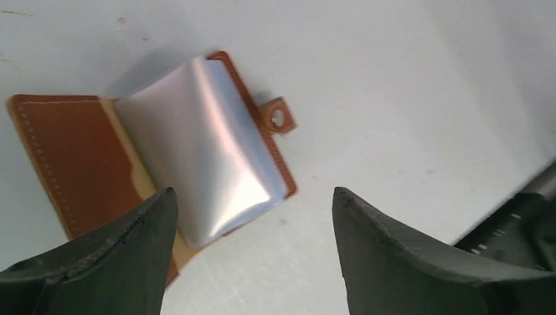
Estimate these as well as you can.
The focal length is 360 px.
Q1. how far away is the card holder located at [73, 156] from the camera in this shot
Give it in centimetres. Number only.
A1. 14.9

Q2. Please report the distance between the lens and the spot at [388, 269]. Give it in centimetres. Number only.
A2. 8.9

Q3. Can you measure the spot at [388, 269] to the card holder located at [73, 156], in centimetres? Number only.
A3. 13.2

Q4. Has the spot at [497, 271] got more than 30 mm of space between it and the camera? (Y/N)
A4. Y.

